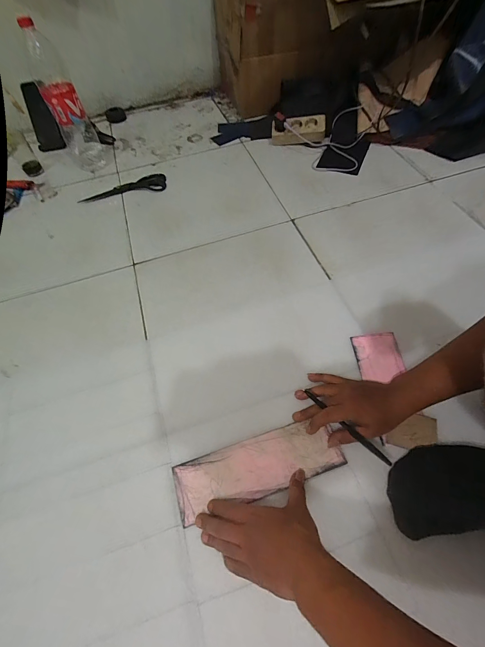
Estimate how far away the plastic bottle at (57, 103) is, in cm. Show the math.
Opposite edges: (19, 15), (97, 170)
Actual size ≈ 45.5 cm
Size in the image = √((97 − 19)² + (170 − 15)²) = 174 px
Focal length ≈ 280 px
Depth = focal length × actual size / size in the image = 280 × 45.5 / 174 = 73.2 cm
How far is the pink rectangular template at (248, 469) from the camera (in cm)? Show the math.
Opposite edges: (179, 510), (339, 448)
Actual size ≈ 25.9 cm
Size in the image = √((339 − 179)² + (510 − 448)²) = 172 px
Depth = focal length × actual size / size in the image = 280 × 25.9 / 172 = 42.2 cm
